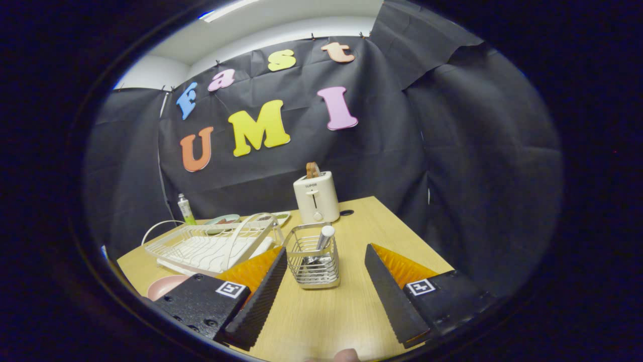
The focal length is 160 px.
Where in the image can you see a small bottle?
(185, 208)

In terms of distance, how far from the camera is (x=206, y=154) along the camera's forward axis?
78.0 centimetres

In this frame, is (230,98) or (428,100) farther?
(230,98)

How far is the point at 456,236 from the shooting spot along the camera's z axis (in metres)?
0.561

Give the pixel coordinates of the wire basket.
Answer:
(313, 261)

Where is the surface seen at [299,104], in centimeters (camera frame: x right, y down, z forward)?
(-14.6, -50.2, 76.6)

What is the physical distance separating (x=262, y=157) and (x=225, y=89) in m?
0.666

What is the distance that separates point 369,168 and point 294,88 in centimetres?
66.9

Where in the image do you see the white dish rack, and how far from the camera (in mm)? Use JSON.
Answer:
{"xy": [211, 246], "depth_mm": 365}

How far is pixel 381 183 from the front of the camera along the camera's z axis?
2.634 ft

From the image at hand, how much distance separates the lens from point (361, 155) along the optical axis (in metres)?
0.793

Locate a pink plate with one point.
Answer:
(165, 285)

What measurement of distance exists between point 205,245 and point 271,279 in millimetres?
468

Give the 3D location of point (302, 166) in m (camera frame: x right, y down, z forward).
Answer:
(-0.117, -0.106, 0.800)

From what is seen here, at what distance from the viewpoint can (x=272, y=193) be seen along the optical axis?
81.2 cm

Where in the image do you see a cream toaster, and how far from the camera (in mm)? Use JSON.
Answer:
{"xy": [316, 196], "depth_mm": 471}

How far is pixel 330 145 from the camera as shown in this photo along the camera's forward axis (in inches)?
31.07

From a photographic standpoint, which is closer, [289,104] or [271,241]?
[271,241]

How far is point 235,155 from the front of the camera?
78.8 cm

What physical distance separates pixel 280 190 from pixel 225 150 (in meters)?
0.434

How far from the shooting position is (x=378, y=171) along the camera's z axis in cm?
79.7

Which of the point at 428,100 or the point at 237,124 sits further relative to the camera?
the point at 237,124
